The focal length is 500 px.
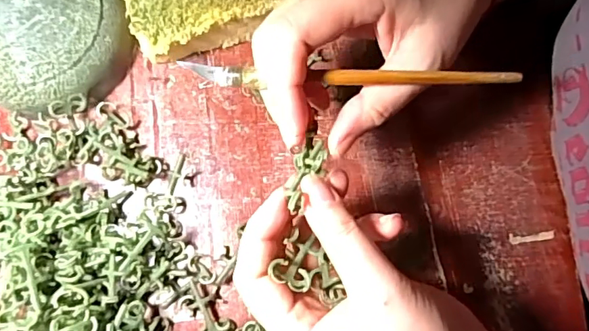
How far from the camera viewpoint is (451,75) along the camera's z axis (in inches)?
9.11

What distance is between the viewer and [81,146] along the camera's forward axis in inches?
12.35

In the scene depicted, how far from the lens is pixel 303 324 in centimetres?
22.7

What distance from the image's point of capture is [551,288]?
0.305 m

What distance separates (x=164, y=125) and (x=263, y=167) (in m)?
0.070

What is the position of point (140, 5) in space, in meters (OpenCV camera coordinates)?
(-0.091, -0.096, 0.301)

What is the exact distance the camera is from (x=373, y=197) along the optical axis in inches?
12.45

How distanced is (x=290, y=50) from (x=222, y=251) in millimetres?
146

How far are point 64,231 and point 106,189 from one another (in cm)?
3.8

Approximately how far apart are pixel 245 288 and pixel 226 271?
6.6cm

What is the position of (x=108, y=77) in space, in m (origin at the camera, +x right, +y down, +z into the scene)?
(-0.116, -0.055, 0.315)

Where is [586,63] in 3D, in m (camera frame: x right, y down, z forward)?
(0.145, -0.051, 0.245)

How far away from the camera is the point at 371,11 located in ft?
0.713

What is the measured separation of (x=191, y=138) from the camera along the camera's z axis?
0.323 meters

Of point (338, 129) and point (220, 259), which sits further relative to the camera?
point (220, 259)

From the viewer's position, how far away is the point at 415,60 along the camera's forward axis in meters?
0.236

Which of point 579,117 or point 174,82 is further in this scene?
point 174,82

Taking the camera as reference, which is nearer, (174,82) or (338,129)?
(338,129)

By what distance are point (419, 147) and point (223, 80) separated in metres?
0.149

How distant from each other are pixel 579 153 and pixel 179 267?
230mm

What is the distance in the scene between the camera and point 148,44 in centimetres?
30.2
